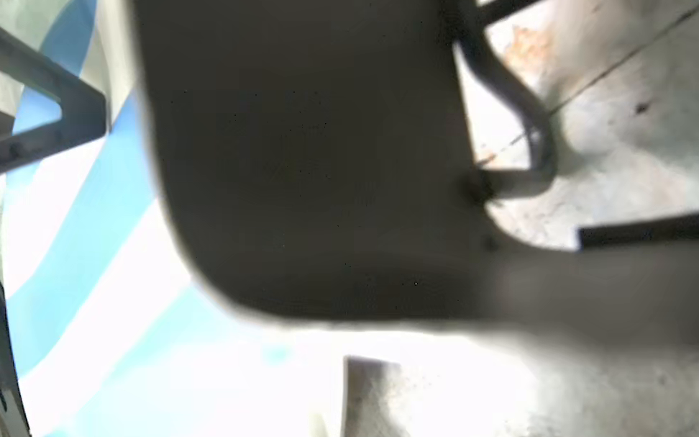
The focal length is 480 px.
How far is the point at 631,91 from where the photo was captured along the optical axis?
0.274 ft

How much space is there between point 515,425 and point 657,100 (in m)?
0.056

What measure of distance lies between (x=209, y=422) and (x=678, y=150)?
12.7 cm

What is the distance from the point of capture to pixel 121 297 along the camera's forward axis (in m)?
0.166

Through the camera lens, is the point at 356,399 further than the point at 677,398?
Yes

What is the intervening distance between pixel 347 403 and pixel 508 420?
36mm

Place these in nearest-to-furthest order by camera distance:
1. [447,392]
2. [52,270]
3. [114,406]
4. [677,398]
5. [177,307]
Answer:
[677,398], [447,392], [177,307], [114,406], [52,270]

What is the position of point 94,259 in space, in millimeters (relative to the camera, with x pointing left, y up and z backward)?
(100, -15, -176)

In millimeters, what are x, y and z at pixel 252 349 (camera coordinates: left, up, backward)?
(26, -33, -127)

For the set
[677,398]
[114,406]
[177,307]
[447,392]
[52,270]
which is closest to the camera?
[677,398]

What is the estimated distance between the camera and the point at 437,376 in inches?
4.05

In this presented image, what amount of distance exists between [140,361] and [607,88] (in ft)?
0.495

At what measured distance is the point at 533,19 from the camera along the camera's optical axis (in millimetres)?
90

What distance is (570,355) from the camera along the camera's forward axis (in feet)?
0.294

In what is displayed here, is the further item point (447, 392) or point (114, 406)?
point (114, 406)

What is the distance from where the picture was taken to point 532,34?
90 mm

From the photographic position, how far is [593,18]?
85 mm

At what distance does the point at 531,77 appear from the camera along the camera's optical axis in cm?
9.1

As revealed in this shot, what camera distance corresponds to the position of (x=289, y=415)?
12.0cm

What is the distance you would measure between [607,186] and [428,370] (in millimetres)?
46

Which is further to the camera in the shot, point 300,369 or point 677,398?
point 300,369

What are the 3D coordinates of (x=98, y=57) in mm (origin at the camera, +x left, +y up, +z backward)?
(93, 55, -169)
